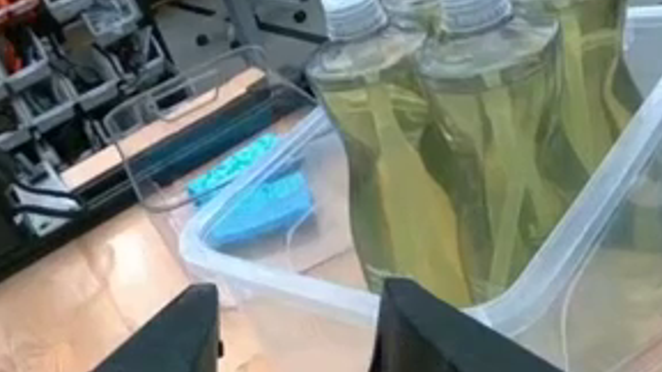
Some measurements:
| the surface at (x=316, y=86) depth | 36.6cm |
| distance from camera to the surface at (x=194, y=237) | 37.2cm |
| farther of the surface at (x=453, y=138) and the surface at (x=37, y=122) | The surface at (x=37, y=122) |
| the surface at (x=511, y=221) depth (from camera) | 35.9cm |
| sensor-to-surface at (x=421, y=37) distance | 35.0cm |
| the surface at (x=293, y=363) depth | 39.8cm |
